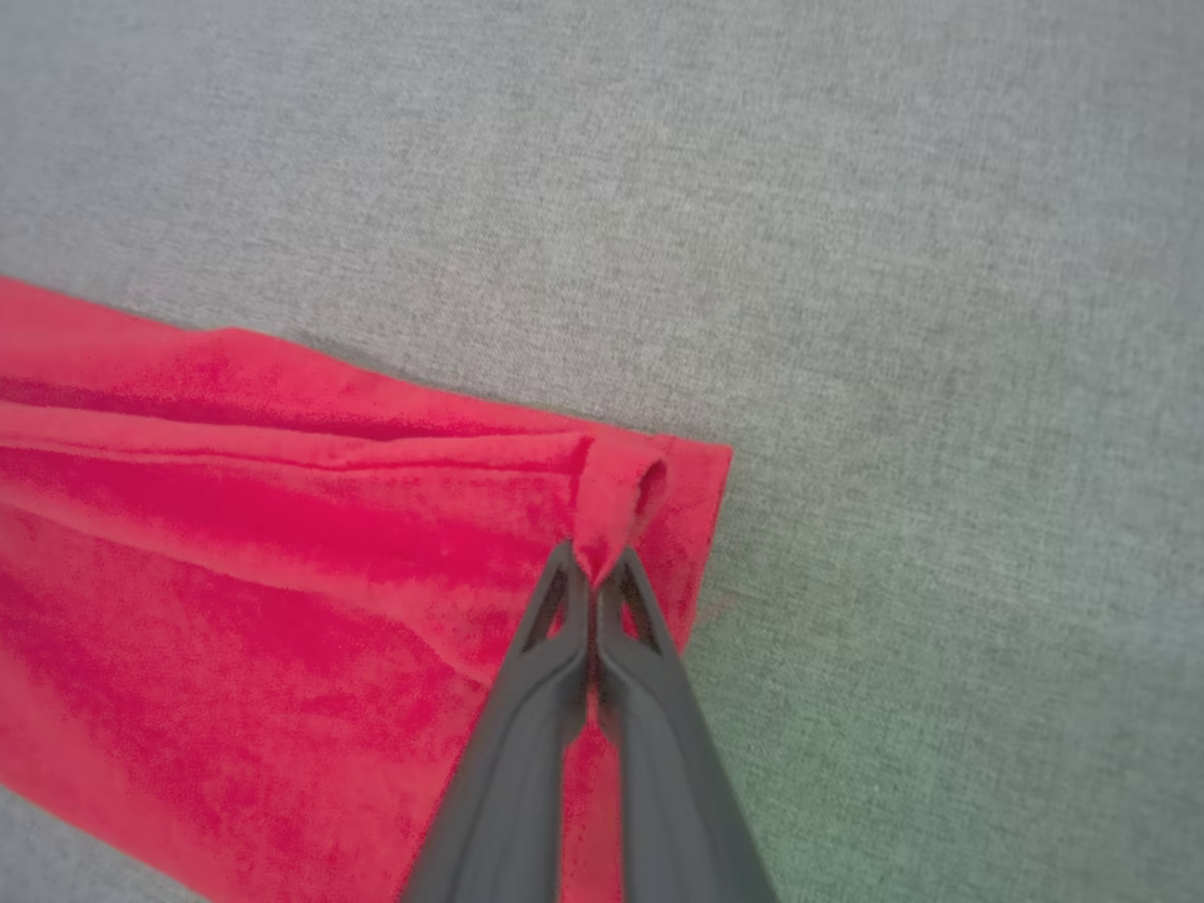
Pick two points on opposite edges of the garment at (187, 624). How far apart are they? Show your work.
True span ≈ 12.8 cm
Opposite edges: (131, 853), (258, 335)
Span in pixels = sqrt((258 - 131)^2 + (853 - 335)^2) = 533 px
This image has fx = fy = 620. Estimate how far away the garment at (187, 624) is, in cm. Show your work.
Depth = focal length * true span / span in pixels = 620 * 12.8 / 533 = 14.9 cm
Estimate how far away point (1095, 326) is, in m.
0.139
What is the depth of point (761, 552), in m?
0.138
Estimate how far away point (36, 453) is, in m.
0.156
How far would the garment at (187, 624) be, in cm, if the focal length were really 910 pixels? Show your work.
Depth = focal length * true span / span in pixels = 910 * 12.8 / 533 = 21.9 cm
